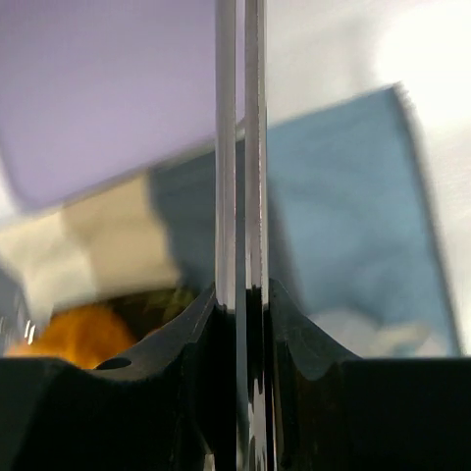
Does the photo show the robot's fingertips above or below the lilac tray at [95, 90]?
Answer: below
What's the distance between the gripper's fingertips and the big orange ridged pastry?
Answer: 0.313 m
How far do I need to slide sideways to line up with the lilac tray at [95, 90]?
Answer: left by 0.148 m
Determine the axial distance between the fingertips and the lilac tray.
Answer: 0.258 m
